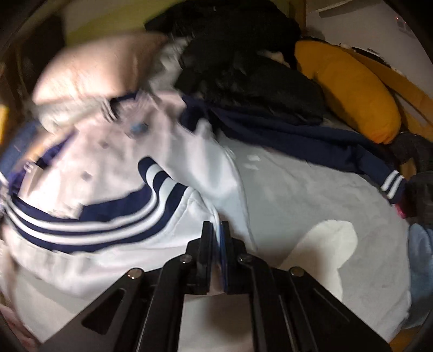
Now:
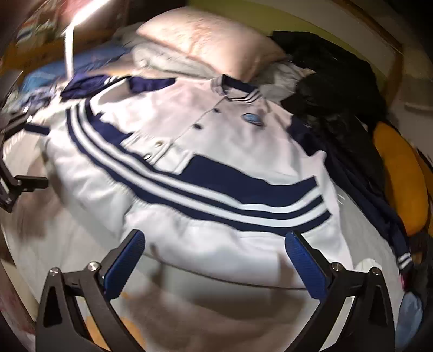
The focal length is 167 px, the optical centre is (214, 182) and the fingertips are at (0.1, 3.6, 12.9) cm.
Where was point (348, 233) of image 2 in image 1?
[267, 205]
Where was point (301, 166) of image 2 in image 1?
[186, 153]
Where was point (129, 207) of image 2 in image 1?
[64, 265]
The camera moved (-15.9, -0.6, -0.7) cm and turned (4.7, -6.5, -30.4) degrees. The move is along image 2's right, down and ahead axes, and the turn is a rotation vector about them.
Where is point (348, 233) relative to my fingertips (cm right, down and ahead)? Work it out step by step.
Match in image 1: (267, 205)
Lens distortion: too large to triangulate
Estimated depth ≈ 19.3 cm
Right of the camera ≈ 21.5 cm
Down from the camera ≈ 8.2 cm
Offset = (right, down, depth) - fingertips = (21.5, 8.2, 19.3) - (0.1, 3.6, 12.9) = (21.4, 4.6, 6.4) cm
Would the fingertips close on that exact spot? no
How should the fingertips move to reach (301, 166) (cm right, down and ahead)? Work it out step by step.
Match in image 1: (186, 153)
Lens distortion: too large to triangulate
Estimated depth ≈ 27.4 cm
Right of the camera ≈ 15.8 cm
Down from the camera ≈ -2.9 cm
Offset = (right, down, depth) - fingertips = (15.8, -2.9, 27.4) - (0.1, 3.6, 12.9) = (15.7, -6.5, 14.5) cm
Would the fingertips close on that exact spot? no
